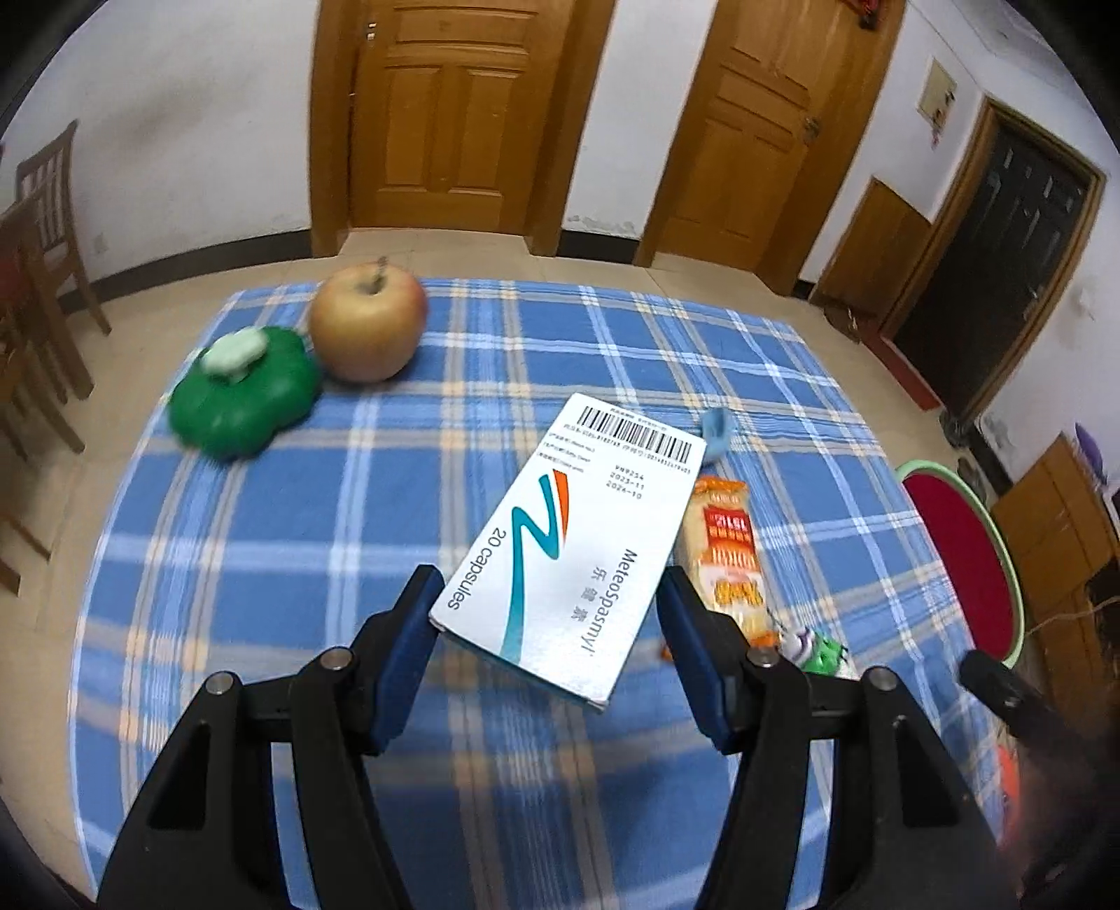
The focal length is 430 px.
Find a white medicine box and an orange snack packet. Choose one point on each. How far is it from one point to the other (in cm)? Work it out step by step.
White medicine box: pixel (568, 547), depth ≈ 11.0 cm
Orange snack packet: pixel (725, 561), depth ≈ 17.2 cm
Offset in the image plane ≈ 7.3 cm
Depth offset = 17.2 − 11.0 = 6.2 cm
Distance = √(offset in the image plane² + depth offset²) = √(7.3² + 6.2²) = 9.6 cm
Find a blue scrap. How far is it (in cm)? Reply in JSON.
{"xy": [716, 428], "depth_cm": 23.6}
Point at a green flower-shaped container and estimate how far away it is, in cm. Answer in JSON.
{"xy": [242, 400], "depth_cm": 17.3}
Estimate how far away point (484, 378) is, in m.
0.248
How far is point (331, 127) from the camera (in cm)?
101.2
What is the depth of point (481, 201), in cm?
157.4
